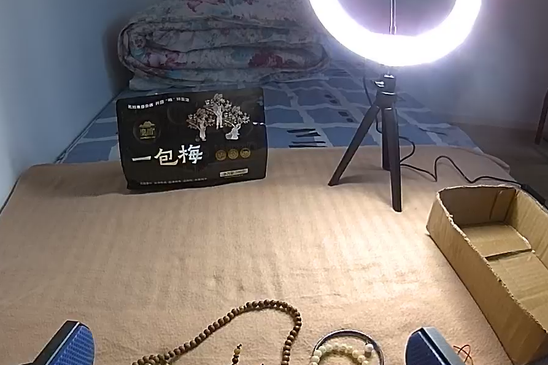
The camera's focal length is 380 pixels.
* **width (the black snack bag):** 14.9 cm
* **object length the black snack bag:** 23.6 cm
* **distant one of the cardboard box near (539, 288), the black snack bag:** the black snack bag
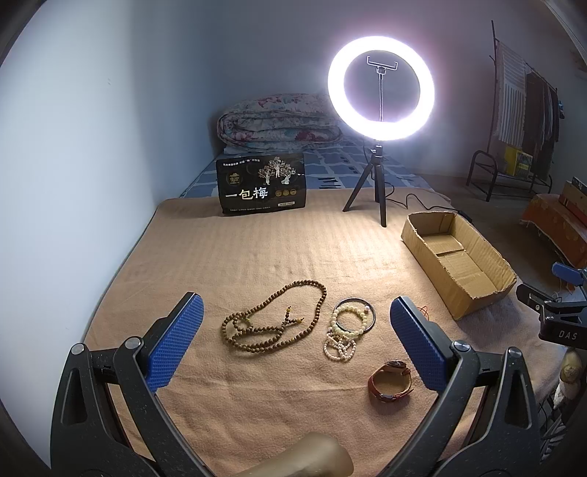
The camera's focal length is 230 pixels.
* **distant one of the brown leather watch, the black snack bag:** the black snack bag
